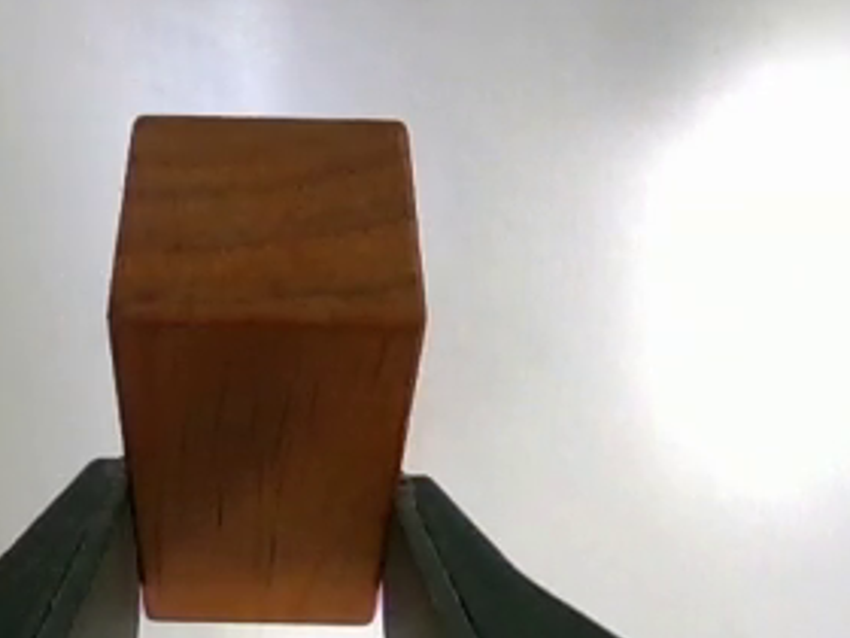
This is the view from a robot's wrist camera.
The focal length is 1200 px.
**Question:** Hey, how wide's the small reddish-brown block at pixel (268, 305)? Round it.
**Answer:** About 3 centimetres across.

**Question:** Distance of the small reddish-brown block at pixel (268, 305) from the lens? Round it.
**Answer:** That's 11 centimetres.

